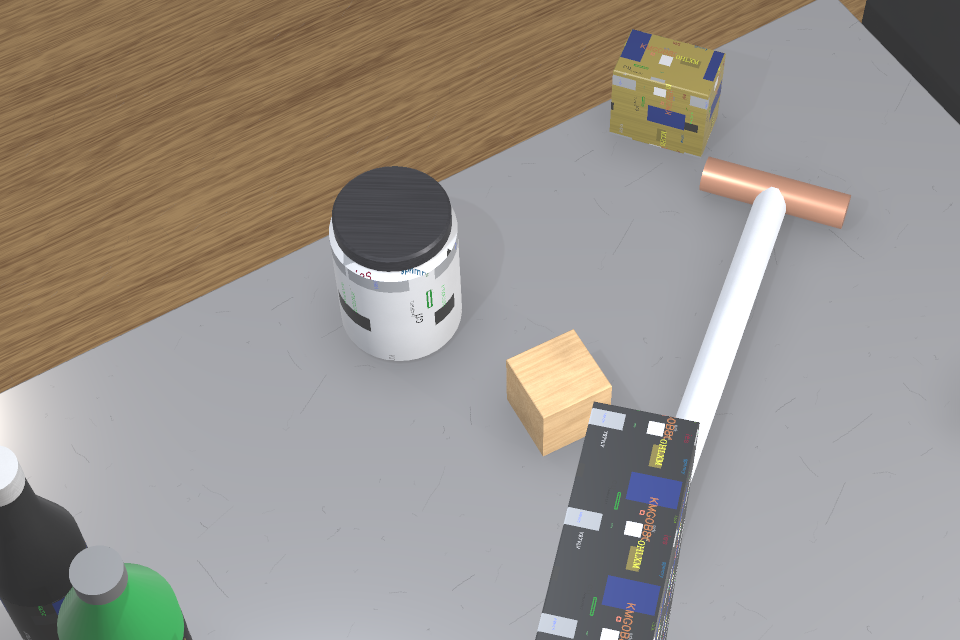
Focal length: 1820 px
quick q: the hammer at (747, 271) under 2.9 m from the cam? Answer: Yes.
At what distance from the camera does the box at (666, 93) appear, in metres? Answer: About 1.36 m.
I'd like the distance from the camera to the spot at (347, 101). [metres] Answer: About 2.39 m.
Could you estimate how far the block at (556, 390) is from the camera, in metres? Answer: About 1.23 m.
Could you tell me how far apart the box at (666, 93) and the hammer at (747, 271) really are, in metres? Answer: About 0.15 m.
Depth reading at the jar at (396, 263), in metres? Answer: About 1.21 m.
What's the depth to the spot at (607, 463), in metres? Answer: About 0.91 m.
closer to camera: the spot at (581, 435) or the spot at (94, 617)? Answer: The spot at (94, 617).
